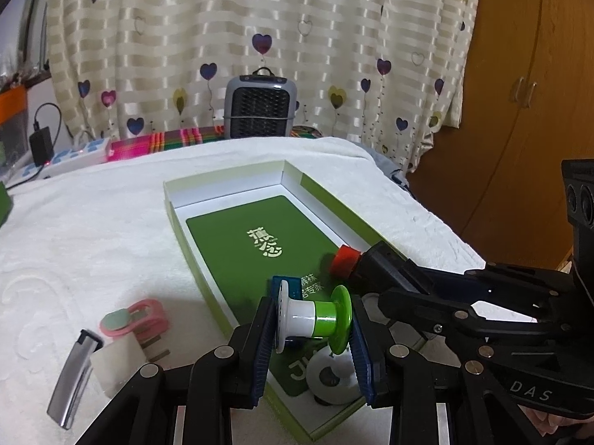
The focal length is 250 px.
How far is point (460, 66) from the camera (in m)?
0.64
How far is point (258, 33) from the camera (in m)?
0.51
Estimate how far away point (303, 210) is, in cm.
27.7
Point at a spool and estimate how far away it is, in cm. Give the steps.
Location: (298, 317)
Edges: (277, 316), (351, 320)
Apparent size = sqrt((351 - 277)**2 + (320 - 316)**2) = 74 px
Actual size ~ 3.0 cm
Distance from the camera = focal length * actual size / apparent size = 250 * 3.0 / 74 = 10.1 cm
